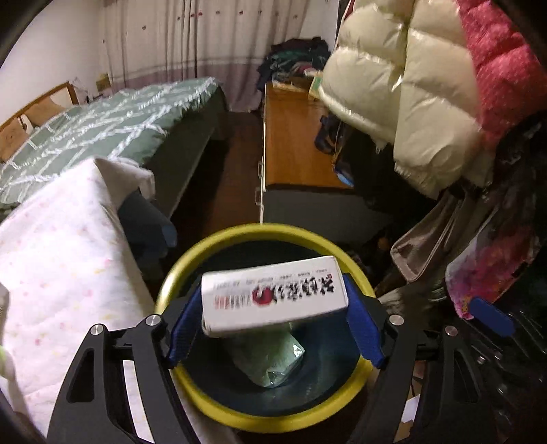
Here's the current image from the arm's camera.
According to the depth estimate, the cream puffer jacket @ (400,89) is 20 cm from the camera.
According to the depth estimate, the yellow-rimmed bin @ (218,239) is 25 cm from the camera.
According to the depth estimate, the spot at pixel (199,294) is 9 cm from the camera.
